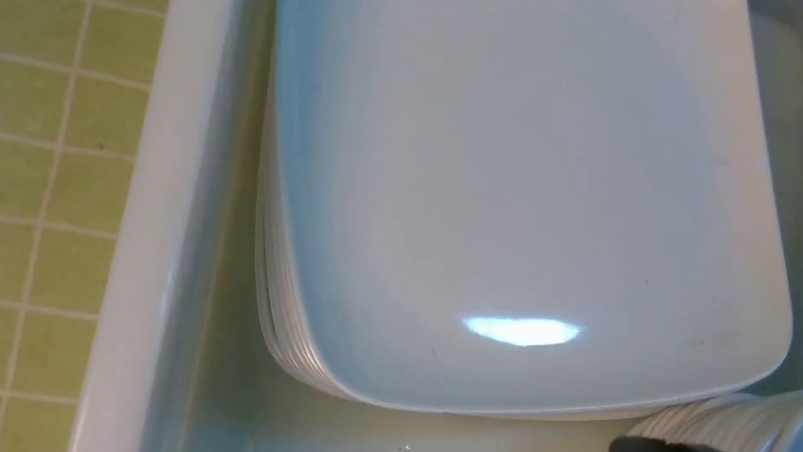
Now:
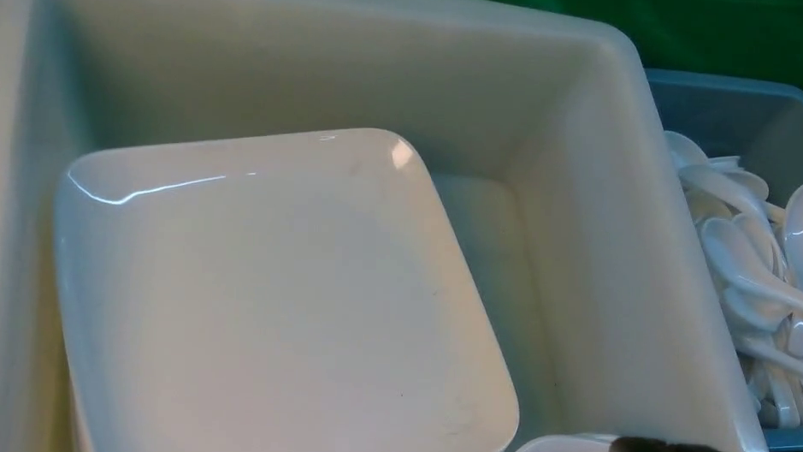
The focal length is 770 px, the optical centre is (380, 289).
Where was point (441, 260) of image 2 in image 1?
[733, 122]
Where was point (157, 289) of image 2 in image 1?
[385, 85]
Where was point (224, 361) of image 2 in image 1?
[449, 194]
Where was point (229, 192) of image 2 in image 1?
out of view
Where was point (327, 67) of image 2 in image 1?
out of view
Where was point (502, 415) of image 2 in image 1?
[768, 338]
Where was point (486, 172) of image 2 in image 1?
[778, 12]
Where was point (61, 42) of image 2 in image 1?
out of view
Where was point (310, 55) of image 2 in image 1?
out of view
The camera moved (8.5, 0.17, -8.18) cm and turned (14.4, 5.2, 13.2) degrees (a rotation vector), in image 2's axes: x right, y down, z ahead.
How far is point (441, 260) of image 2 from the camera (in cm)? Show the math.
Same point in image 1: (733, 122)
Lens distortion: small
Corrected for the turn = (733, 122) rotated by (-14.4, -5.2, -13.2) degrees = (620, 256)
Shift in x = 620 - 441 = 179 px
Pixels from centre = 620 - 380 = 240 px
Depth = (focal length * move right - pixels from centre * move ahead) / shift = (770 * 8.5 - 240 * (-8.18)) / 179 = (6545 - (-1963.2)) / 179 = 8508.2 / 179 = 47.5 cm
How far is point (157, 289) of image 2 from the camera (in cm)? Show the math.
Same point in image 1: (385, 85)
Lens distortion: small
Corrected for the turn = (385, 85) rotated by (-14.4, -5.2, -13.2) degrees = (293, 293)
Shift in x = 293 - 157 = 136 px
Pixels from centre = 293 - 380 = -87 px
Depth = (focal length * move right - pixels from centre * move ahead) / shift = (770 * 8.5 - (-87) * (-8.18)) / 136 = (6545 - 711.66) / 136 = 5833.34 / 136 = 42.9 cm
